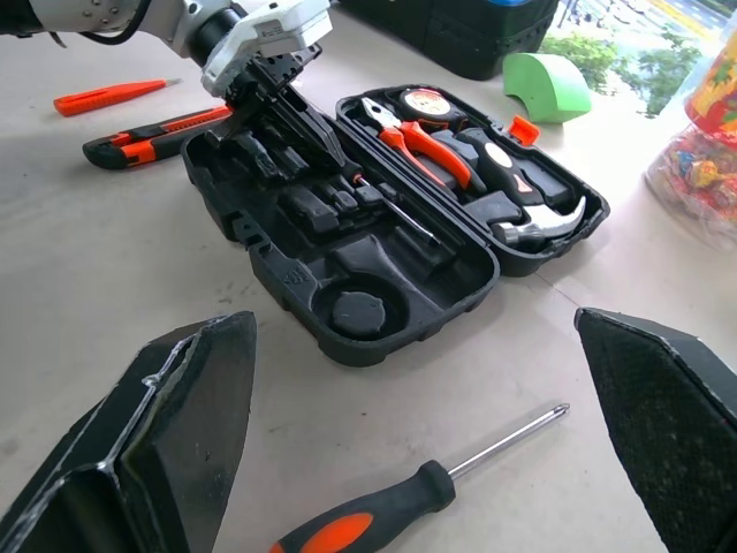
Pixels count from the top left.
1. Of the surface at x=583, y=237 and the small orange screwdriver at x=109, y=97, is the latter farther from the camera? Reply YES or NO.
YES
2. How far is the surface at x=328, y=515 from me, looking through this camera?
~20.7 centimeters
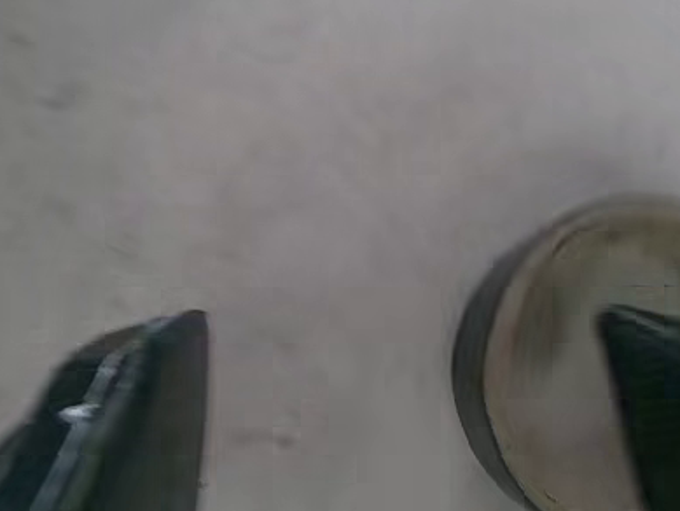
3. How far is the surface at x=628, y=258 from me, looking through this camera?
~12.3 centimeters
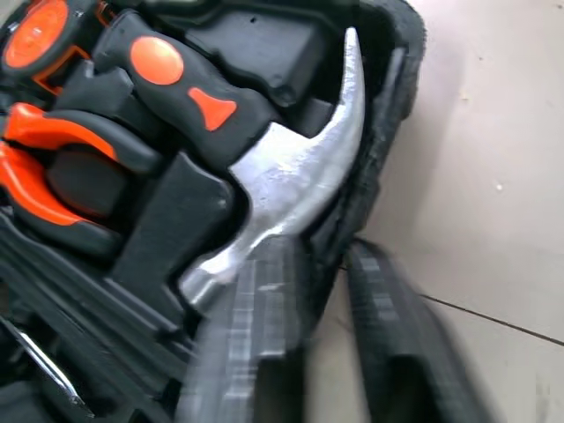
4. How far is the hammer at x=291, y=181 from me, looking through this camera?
~9.3 centimeters
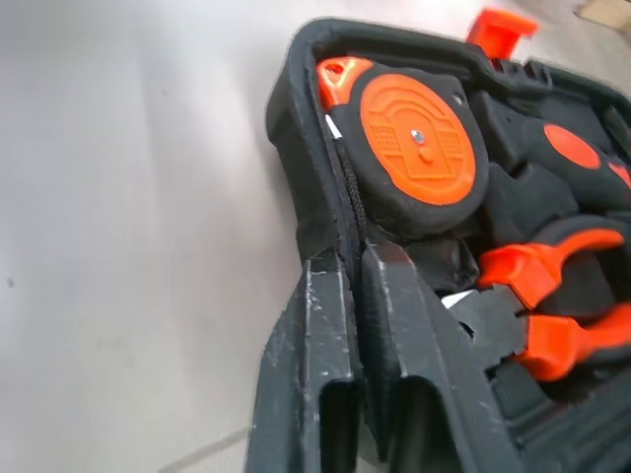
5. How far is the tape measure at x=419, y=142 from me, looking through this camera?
~10.5 centimeters
